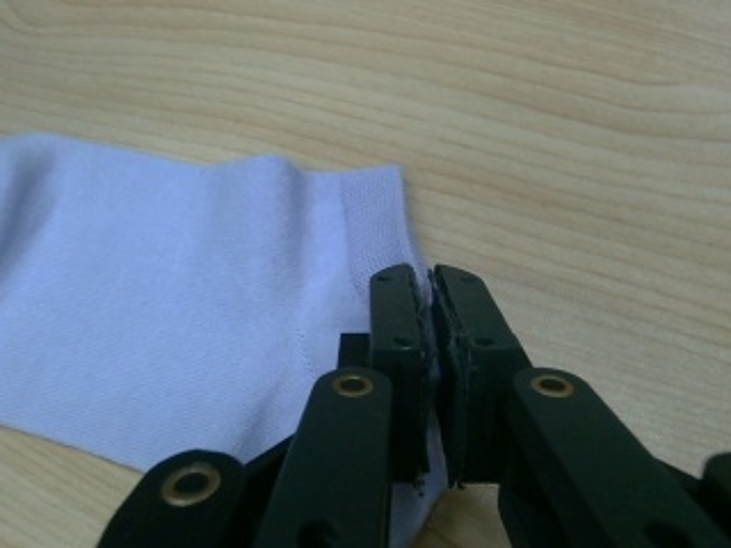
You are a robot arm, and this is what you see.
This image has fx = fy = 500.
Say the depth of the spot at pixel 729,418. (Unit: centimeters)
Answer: Maybe 10.2 cm.
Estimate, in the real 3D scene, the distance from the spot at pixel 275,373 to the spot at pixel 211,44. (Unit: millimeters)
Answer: 127 mm or so.
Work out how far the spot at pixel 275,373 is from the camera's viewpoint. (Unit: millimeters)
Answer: The depth is 98 mm.
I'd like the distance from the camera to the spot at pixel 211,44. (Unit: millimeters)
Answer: Approximately 171 mm.
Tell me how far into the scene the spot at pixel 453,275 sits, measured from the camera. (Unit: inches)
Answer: Roughly 3.8 in from the viewpoint.
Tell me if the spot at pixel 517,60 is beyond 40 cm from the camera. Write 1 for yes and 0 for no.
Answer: 0
